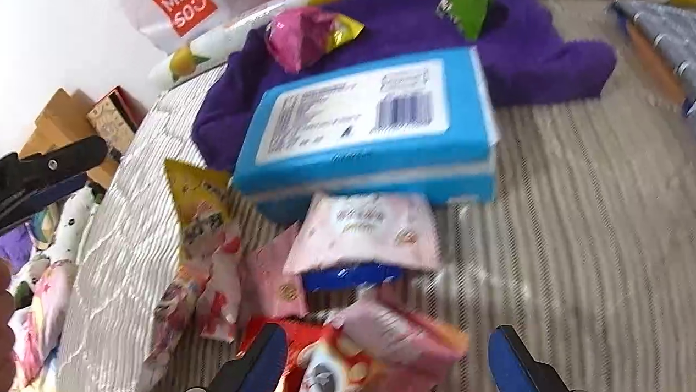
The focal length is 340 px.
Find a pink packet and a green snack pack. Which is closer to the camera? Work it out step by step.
Pink packet: pixel (392, 230), depth ~ 16.8 cm
Green snack pack: pixel (465, 1), depth ~ 25.6 cm
Comparison: 16.8 < 25.6
Answer: pink packet
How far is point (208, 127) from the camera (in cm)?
26.3
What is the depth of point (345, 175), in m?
0.185
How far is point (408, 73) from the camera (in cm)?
18.7
